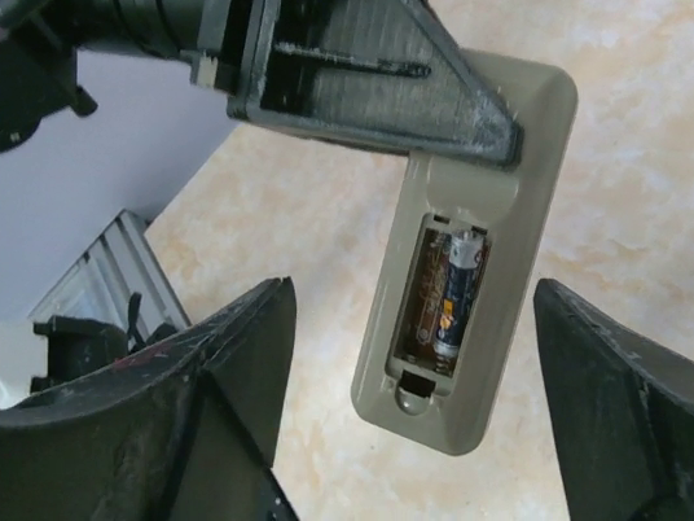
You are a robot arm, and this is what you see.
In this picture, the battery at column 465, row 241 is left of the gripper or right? From what I can see, right.
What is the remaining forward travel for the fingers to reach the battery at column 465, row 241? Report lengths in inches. 1 inch more.
